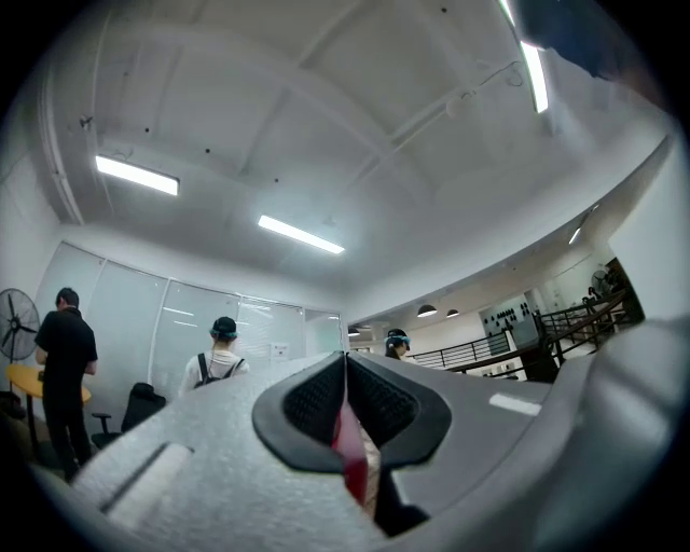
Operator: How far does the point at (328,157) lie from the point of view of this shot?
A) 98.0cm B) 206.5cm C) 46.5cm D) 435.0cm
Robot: B
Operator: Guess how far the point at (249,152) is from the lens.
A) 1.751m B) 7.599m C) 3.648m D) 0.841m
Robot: A
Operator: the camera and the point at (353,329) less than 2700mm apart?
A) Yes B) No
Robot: B
